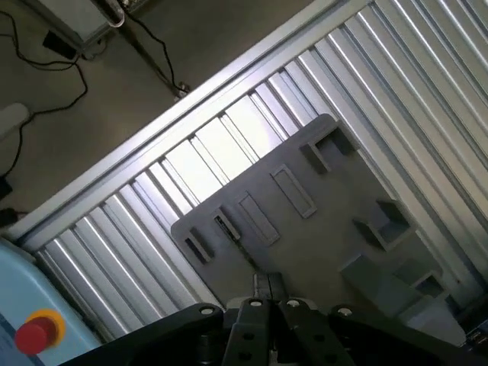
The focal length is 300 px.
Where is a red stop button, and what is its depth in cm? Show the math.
Position in the image: (38, 335)
Edge pixels: (27, 321), (45, 348)
Size in pixels = sqrt((45 - 27)**2 + (348 - 321)**2) = 32 px
Real size ~ 2.8 cm
Distance from the camera = focal length * real size / size in pixels = 300 * 2.8 / 32 = 26.2 cm
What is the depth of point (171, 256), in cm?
31.9
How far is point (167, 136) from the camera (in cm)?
32.1
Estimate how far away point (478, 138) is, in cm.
32.2
